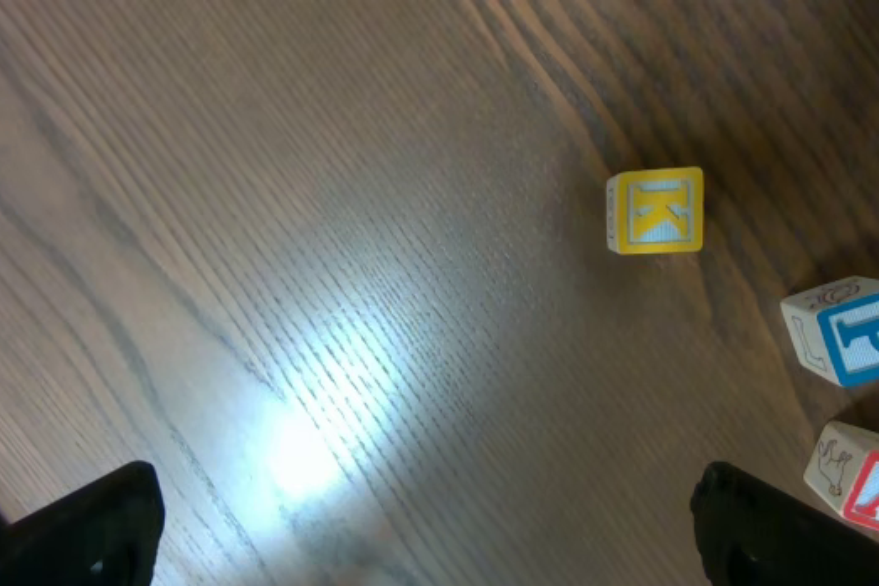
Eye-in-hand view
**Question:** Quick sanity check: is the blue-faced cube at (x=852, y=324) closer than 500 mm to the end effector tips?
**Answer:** Yes.

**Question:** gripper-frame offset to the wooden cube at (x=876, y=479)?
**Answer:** Right 167 mm, then down 72 mm, then forward 79 mm.

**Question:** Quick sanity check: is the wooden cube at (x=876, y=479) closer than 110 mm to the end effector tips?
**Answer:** No.

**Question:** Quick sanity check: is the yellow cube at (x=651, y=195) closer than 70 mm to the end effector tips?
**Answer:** No.

